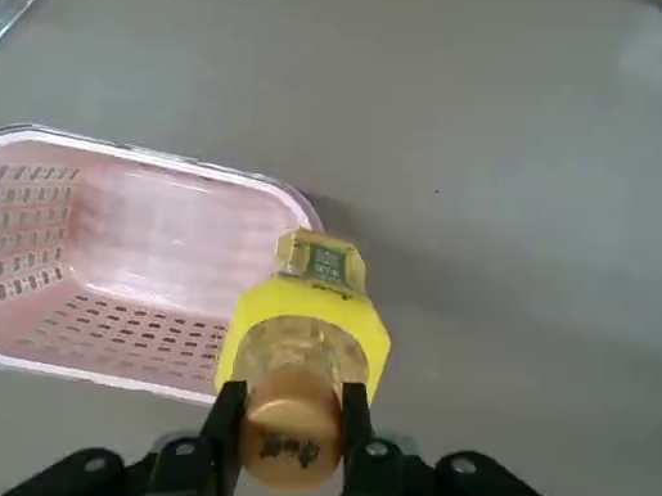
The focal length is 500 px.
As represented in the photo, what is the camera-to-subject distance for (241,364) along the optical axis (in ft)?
0.533

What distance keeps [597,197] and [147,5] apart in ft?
1.833

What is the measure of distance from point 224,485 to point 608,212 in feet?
2.021

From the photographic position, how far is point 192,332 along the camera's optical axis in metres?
0.536

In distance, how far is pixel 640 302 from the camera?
628 millimetres

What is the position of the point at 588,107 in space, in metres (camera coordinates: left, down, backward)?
(-0.301, -0.165, -0.584)

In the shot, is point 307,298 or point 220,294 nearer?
point 307,298

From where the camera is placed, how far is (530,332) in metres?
0.621

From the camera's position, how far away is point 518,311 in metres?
0.615

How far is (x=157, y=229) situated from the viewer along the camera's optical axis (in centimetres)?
55.6

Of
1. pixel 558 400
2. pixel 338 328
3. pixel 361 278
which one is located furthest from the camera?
pixel 558 400

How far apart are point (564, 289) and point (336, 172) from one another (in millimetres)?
317

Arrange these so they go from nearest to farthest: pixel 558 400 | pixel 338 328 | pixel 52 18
pixel 338 328 < pixel 52 18 < pixel 558 400

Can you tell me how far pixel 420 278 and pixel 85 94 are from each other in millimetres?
431

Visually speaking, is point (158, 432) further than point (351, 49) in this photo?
Yes

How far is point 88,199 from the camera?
541mm

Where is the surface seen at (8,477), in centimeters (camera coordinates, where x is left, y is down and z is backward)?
(39.0, 27.8, -59.2)

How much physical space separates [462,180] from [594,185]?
164 mm

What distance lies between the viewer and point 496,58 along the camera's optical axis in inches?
22.31

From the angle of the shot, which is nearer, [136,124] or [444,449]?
[136,124]

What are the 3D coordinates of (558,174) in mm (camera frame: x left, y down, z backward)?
(-270, -88, -593)

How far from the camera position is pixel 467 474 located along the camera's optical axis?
0.099 meters

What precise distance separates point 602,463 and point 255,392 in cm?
68.6
